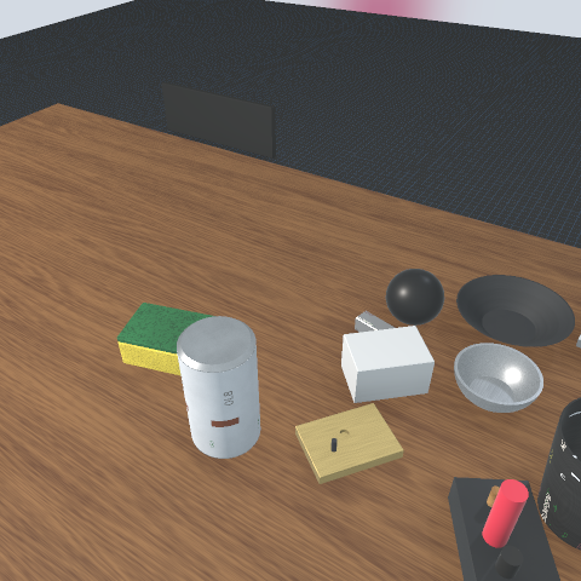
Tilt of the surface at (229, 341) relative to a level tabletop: 0°
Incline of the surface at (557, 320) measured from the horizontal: 40°
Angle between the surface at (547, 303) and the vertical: 49°
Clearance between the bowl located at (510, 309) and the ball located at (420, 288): 1.4 centimeters
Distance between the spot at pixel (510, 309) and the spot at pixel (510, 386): 12.3 centimeters
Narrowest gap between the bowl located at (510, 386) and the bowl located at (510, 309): 0.6 centimeters
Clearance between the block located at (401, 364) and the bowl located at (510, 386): 2.2 centimeters
